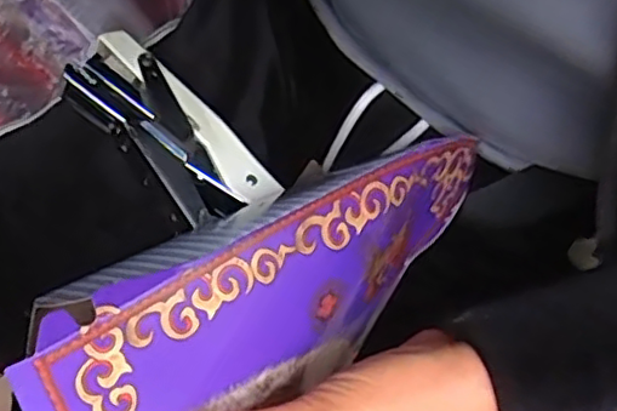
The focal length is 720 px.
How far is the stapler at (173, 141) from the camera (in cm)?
37.2
